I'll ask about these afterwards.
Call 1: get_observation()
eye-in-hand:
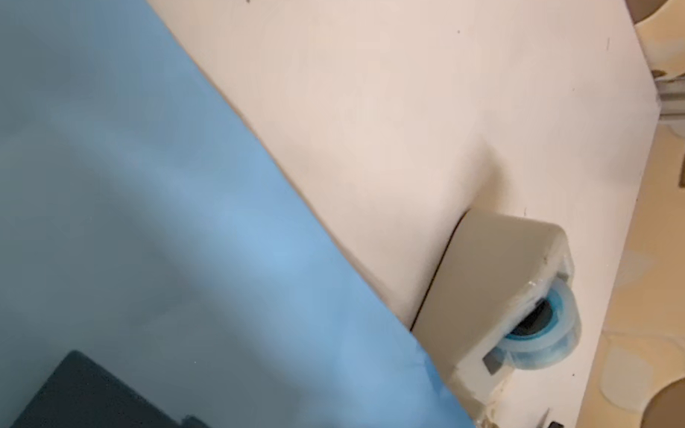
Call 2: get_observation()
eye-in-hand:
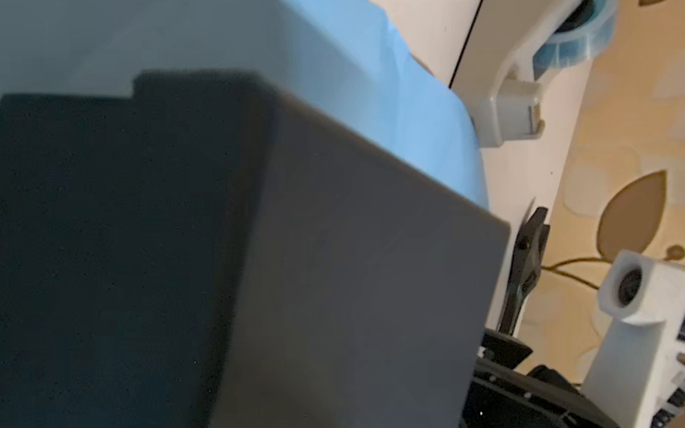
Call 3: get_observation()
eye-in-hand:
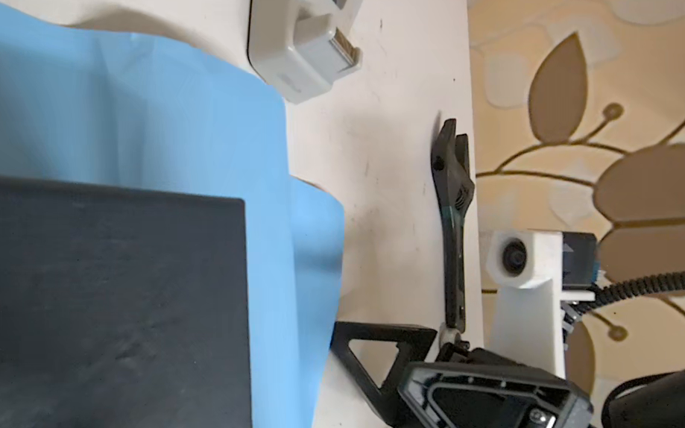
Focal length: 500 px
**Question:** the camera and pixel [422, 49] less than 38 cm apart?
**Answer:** no

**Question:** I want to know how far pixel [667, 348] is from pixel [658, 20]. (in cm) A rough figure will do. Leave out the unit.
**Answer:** 33

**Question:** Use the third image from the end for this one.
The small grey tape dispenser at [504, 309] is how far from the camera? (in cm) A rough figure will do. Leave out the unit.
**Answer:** 27

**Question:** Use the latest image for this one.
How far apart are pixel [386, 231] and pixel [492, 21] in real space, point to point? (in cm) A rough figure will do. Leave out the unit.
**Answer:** 39

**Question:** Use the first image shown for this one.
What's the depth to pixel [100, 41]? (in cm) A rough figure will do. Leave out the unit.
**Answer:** 13

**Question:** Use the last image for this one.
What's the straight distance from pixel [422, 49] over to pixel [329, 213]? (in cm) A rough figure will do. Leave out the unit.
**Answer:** 24

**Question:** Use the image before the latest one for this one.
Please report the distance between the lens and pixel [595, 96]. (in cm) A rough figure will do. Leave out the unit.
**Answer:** 77

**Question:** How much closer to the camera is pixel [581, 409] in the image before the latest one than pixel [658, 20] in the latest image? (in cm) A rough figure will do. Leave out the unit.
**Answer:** 38

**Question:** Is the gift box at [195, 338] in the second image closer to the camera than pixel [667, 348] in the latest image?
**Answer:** yes

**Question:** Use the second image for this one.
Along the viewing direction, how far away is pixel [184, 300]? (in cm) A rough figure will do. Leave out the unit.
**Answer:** 7

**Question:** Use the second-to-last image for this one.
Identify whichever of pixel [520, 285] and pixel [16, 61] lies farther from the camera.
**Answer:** pixel [520, 285]

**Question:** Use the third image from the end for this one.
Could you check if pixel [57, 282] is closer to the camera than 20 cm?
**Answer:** yes

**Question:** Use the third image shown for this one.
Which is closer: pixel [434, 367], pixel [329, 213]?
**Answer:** pixel [434, 367]

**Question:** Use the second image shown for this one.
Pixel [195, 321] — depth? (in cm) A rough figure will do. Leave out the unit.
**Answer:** 7

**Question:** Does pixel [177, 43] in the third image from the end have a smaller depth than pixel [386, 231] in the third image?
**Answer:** yes

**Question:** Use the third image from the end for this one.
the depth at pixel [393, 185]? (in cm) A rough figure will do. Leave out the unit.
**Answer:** 25

